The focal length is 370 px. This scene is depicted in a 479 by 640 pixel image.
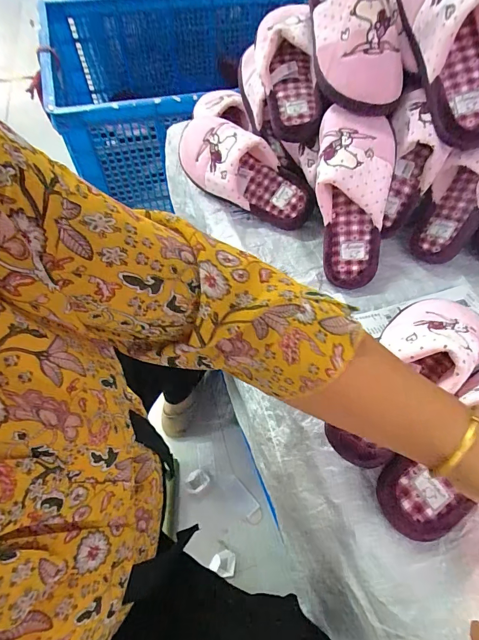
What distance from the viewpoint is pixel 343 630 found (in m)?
0.476

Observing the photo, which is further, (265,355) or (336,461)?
(336,461)

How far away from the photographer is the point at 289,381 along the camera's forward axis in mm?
270

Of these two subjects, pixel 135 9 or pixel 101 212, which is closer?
pixel 101 212

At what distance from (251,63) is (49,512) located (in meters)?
0.662

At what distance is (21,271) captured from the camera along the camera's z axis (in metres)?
0.184

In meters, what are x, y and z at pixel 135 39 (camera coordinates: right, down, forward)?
(-0.299, -0.812, 1.131)

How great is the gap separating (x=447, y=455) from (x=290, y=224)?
1.336ft

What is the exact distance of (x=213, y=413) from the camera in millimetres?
930

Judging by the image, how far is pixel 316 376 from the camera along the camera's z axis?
25.6 cm

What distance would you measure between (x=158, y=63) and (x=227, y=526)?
53.40 inches

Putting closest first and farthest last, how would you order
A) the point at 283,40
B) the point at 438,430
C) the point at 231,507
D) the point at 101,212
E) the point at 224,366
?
the point at 101,212 → the point at 438,430 → the point at 224,366 → the point at 283,40 → the point at 231,507

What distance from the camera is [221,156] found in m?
0.557

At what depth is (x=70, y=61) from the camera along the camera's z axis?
117.6cm

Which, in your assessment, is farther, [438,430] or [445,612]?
[445,612]

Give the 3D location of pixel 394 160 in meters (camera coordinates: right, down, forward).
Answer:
(0.207, -0.210, 0.486)

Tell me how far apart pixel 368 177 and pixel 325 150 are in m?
0.066

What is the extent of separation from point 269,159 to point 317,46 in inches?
5.79

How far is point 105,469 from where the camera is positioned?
0.262 metres

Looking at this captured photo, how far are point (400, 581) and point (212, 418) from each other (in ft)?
2.148

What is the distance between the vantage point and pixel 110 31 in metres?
1.124

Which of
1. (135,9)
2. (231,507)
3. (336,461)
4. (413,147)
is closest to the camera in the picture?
(336,461)

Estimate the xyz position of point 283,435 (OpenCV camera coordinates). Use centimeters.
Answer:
(5.6, 14.6, 44.9)
